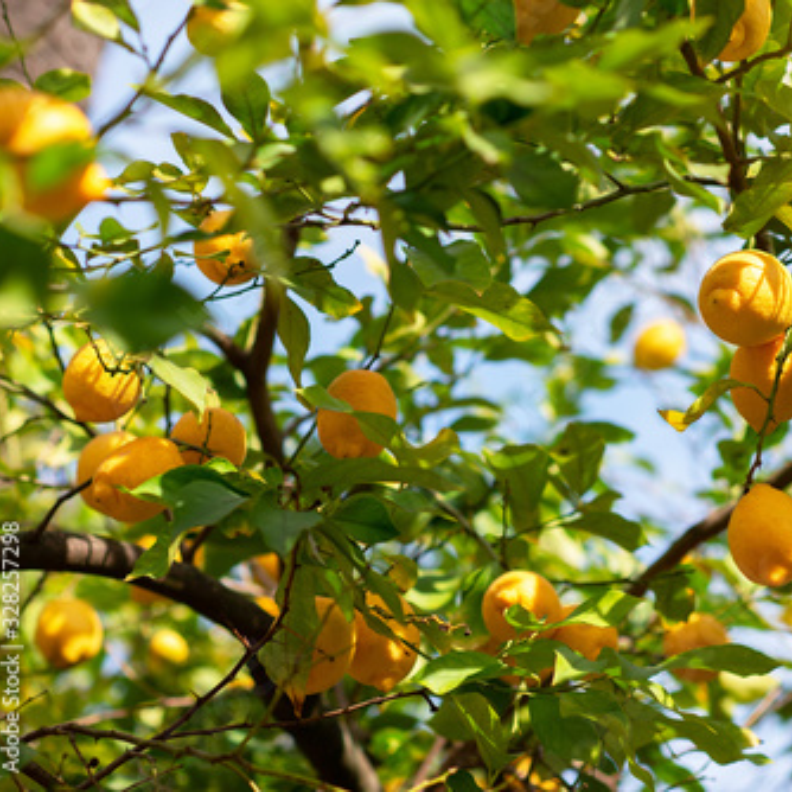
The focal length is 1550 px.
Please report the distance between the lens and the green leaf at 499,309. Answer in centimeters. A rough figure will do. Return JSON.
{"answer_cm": 100}

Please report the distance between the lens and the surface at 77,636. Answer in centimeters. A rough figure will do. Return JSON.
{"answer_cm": 132}

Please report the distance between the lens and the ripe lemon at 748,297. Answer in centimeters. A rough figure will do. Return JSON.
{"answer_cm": 93}

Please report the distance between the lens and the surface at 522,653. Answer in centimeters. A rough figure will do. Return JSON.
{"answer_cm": 98}

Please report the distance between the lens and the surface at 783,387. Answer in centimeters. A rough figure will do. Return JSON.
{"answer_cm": 100}

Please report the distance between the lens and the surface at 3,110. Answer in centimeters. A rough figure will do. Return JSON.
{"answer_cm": 77}

